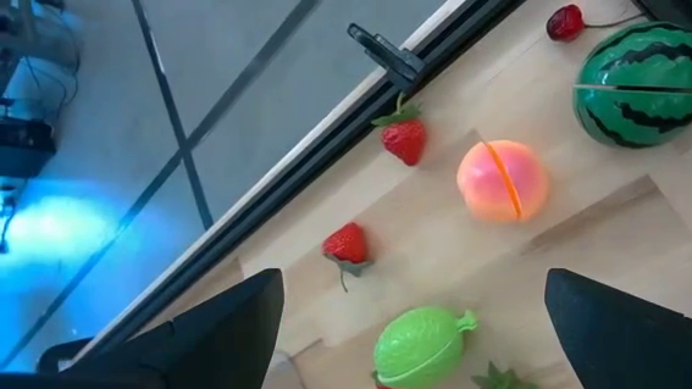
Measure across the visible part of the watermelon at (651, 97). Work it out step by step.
True span ~ 5.7 cm
Edges: (611, 36), (676, 133)
Span in the image = sqrt((676 - 611)**2 + (133 - 36)**2) = 117 px
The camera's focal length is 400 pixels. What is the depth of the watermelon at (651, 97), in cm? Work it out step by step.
Distance from the camera = focal length * true span / span in the image = 400 * 5.7 / 117 = 19.5 cm
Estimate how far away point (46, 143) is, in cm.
273.4
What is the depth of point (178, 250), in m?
2.004
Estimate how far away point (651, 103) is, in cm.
18.1
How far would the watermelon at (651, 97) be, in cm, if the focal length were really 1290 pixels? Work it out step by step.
Distance from the camera = focal length * true span / span in the image = 1290 * 5.7 / 117 = 62.8 cm
